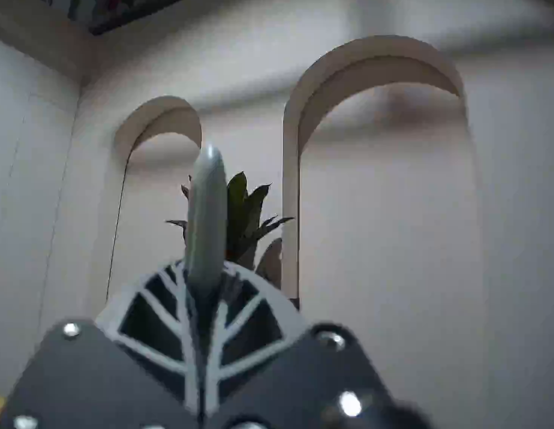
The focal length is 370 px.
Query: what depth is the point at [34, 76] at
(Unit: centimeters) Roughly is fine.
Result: approx. 216 cm
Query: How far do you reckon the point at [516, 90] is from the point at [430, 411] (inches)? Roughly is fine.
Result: approx. 50 in
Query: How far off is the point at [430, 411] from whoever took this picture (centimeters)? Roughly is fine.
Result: approx. 148 cm
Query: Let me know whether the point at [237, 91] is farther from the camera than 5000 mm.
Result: no
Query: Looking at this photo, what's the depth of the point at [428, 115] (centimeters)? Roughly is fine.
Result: approx. 172 cm
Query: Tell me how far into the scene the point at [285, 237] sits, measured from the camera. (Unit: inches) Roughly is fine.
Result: approx. 68 in
